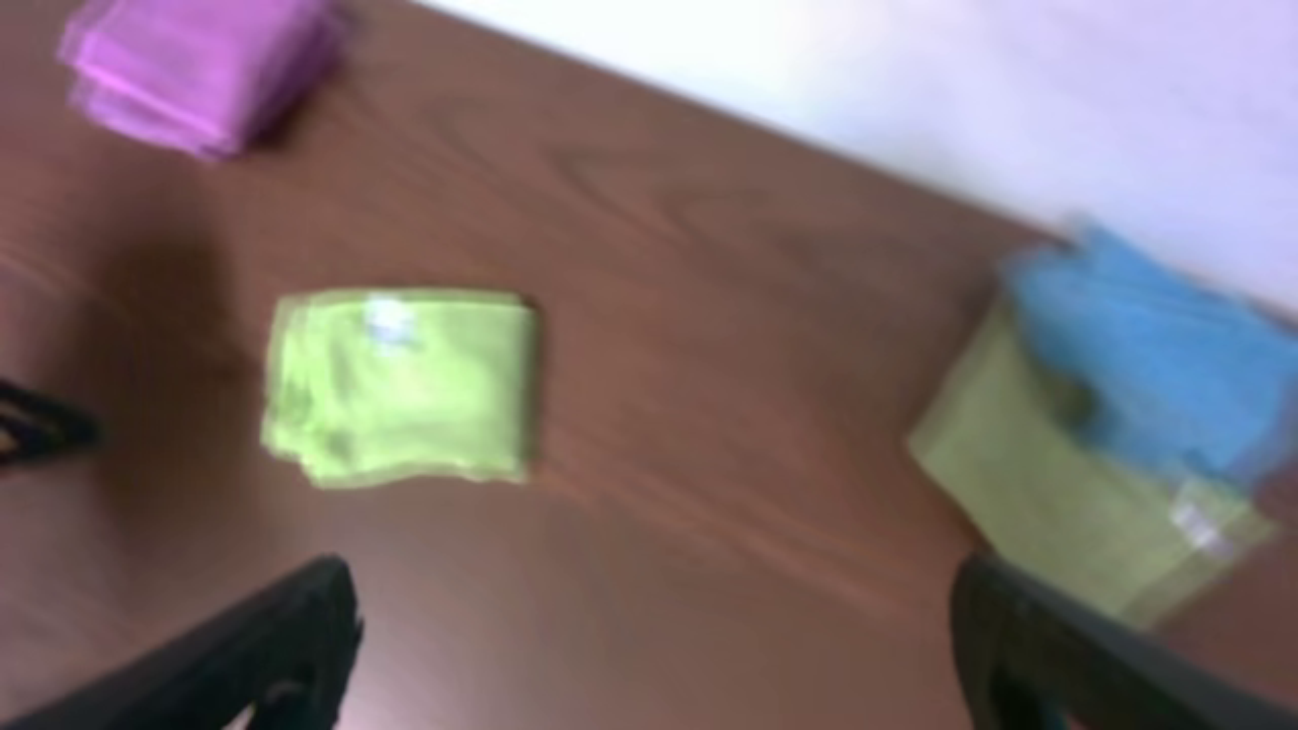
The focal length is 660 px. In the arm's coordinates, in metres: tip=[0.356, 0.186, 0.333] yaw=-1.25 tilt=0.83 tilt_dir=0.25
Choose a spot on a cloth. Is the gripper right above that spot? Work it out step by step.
Cloth: at (398, 382)
Going straight down, the gripper lands at: (600, 632)
Offset right in the picture ≈ -0.137 m
Offset up in the picture ≈ 0.148 m
Picture right, in the arm's axes = (cos(yaw), sin(yaw)) = (cos(-1.25), sin(-1.25)) = (0.315, -0.949)
Picture up, in the arm's axes = (-sin(yaw), cos(yaw)) = (0.949, 0.315)
Move = offset right × picture right + offset up × picture up = -0.137 × (0.315, -0.949) + 0.148 × (0.949, 0.315) = (0.097, 0.177) m
Goal = tip + move = (0.356, 0.186) + (0.097, 0.177) = (0.453, 0.363) m
Length of the move = √(0.097² + 0.177²) = 0.202 m
Lined up (within 0.02 m)? 0.202 ≥ 0.02, so no
